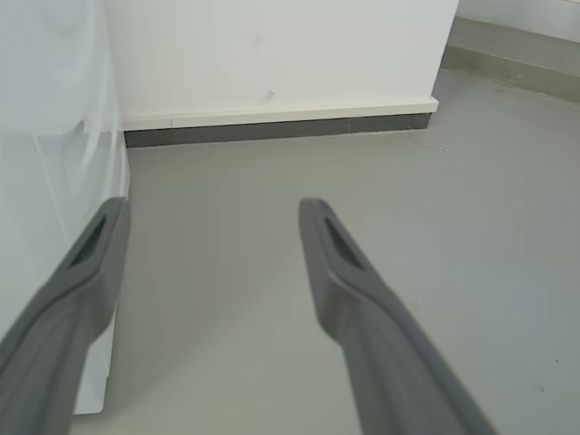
(1) Is the distance from the camera to pixel (178, 211) greater than the distance to pixel (458, 129)? Reply YES or NO.
Solution: NO.
(2) Which has more distance from the camera: pixel (97, 113) or pixel (471, 136)? Answer in a sentence.
Solution: It would be pixel (471, 136).
(3) From the camera's viewpoint, is pixel (440, 210) closer in than pixel (218, 282)? Reply YES or NO.
Solution: NO.
